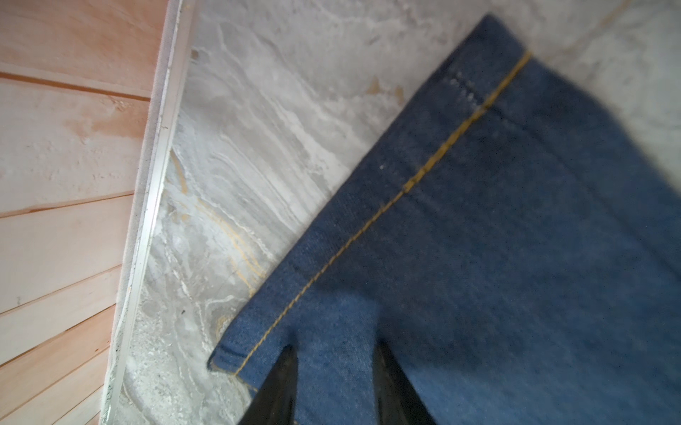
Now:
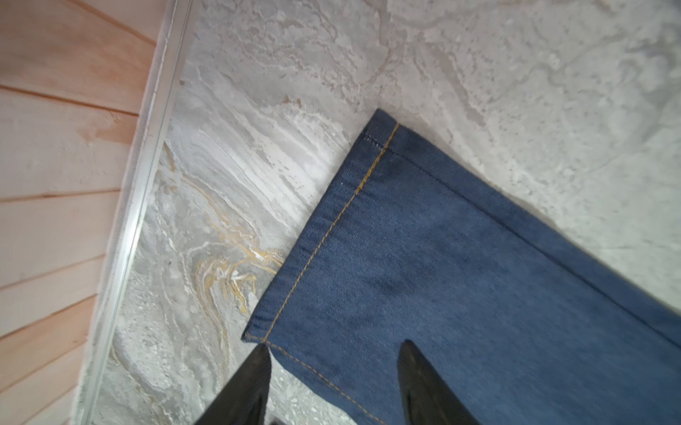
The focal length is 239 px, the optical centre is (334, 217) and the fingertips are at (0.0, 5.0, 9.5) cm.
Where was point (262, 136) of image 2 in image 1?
[324, 152]
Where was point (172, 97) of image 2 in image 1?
[184, 77]
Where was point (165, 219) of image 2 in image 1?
[176, 256]
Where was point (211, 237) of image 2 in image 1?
[237, 290]
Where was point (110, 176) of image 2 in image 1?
[119, 178]
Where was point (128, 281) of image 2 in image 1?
[136, 321]
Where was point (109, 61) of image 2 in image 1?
[101, 21]
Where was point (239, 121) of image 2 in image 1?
[286, 124]
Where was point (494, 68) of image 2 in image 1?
out of view
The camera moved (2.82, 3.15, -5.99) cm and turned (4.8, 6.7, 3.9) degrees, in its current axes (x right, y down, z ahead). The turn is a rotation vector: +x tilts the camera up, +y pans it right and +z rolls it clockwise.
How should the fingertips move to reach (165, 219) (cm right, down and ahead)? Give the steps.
In image 1: (176, 256)
Lens distortion: small
Without the rotation = (176, 256) rotated by (-4.8, -6.7, -3.9) degrees = (133, 295)
Parallax in y = 295 − 219 = 76 px
Pixels from centre = 295 − 217 = 78 px
Depth = (focal length × move down − pixels from centre × move ahead) ÷ parallax = (239 × 3.15 − 78 × (-5.99)) ÷ 76 = (752.85 − (-467.22)) ÷ 76 = 1220.07 ÷ 76 = 16.1 cm
Right of the camera = (x − centre x) × depth ÷ focal length = (165 − 334) × 16.1 ÷ 239 = -11.4 cm
Down from the camera = (y − centre y) × depth ÷ focal length = (219 − 217) × 16.1 ÷ 239 = 0.1 cm
Offset = (right, down, depth) − fingertips = (-11.4, 0.1, 16.1) − (0.0, 5.0, 9.5) = (-11.4, -4.9, 6.6) cm
Between the fingers? no
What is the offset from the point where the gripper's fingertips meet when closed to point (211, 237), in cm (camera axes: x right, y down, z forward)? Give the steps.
In image 1: (237, 290)
Lens distortion: small
Without the rotation = (237, 290) rotated by (-4.8, -6.7, -3.9) degrees = (205, 326)
Parallax in y = 326 − 237 = 89 px
Pixels from centre = 326 − 217 = 109 px
Depth = (focal length × move down − pixels from centre × move ahead) ÷ parallax = (239 × 3.15 − 109 × (-5.99)) ÷ 89 = (752.85 − (-652.91)) ÷ 89 = 1405.76 ÷ 89 = 15.8 cm
Right of the camera = (x − centre x) × depth ÷ focal length = (211 − 334) × 15.8 ÷ 239 = -8.1 cm
Down from the camera = (y − centre y) × depth ÷ focal length = (237 − 217) × 15.8 ÷ 239 = 1.3 cm
Offset = (right, down, depth) − fingertips = (-8.1, 1.3, 15.8) − (0.0, 5.0, 9.5) = (-8.1, -3.7, 6.3) cm
Between the fingers? no
